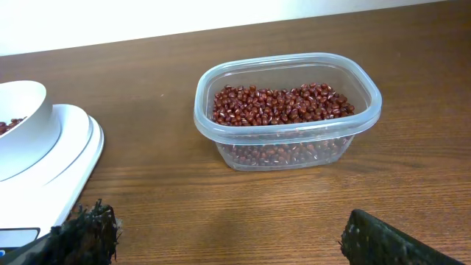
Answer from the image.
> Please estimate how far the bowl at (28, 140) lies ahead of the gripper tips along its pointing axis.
0.119 m.
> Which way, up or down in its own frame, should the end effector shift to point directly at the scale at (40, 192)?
Down.
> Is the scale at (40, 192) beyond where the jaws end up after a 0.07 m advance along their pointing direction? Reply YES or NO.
YES.
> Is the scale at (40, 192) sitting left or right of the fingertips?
Left.
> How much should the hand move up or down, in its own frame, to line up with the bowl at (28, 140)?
Down: 0.026 m.
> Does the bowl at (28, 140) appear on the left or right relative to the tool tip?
Left.
